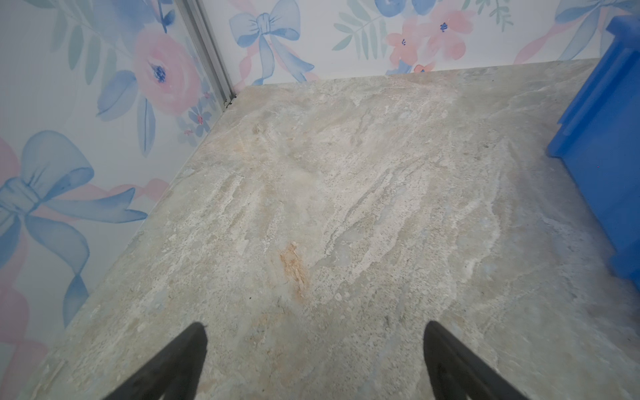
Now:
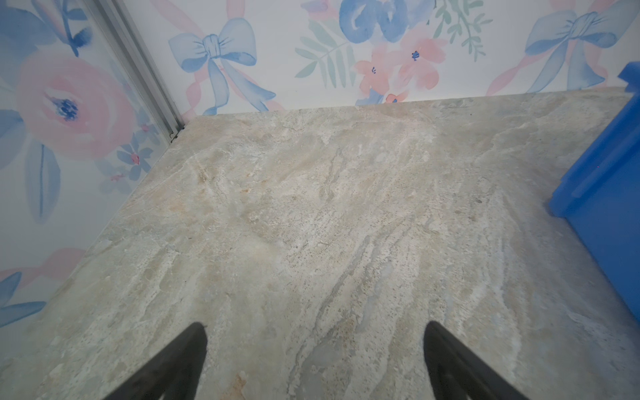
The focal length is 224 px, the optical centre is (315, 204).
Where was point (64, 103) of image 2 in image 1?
[158, 69]
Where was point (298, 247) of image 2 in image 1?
[333, 175]
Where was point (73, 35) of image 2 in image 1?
[164, 16]
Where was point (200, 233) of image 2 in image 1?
[258, 166]
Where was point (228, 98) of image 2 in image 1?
[273, 70]
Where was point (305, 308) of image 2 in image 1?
[338, 210]
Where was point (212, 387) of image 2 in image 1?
[274, 248]
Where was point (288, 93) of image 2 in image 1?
[325, 65]
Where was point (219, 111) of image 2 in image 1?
[265, 82]
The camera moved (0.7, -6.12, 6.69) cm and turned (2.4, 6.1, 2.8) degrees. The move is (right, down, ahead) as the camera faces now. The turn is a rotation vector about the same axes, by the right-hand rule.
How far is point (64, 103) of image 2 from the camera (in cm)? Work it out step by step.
Match in image 1: (158, 69)
Lens distortion: small, but non-square pixels can throw off triangulation
Estimated depth ≈ 27.4 cm
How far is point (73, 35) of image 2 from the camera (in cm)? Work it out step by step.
Match in image 1: (164, 16)
Lens distortion: small, but non-square pixels can throw off triangulation
Estimated depth ≈ 28.7 cm
